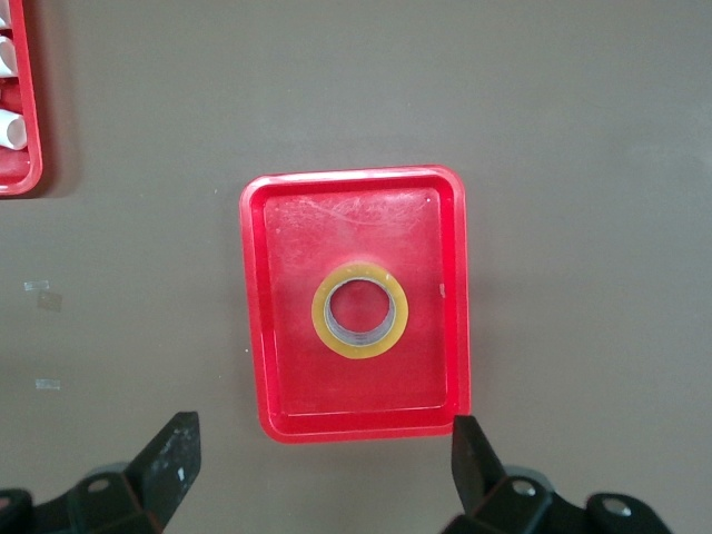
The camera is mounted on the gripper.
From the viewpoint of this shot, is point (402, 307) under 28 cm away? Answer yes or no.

no

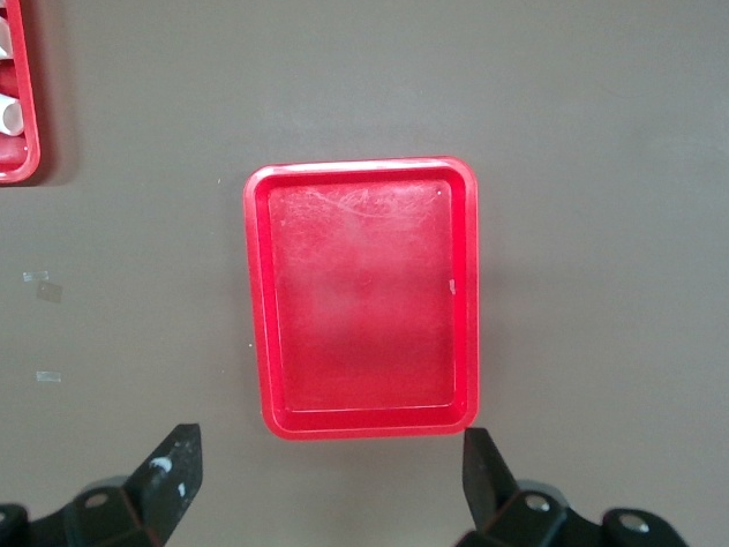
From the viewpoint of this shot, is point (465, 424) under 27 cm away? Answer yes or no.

no

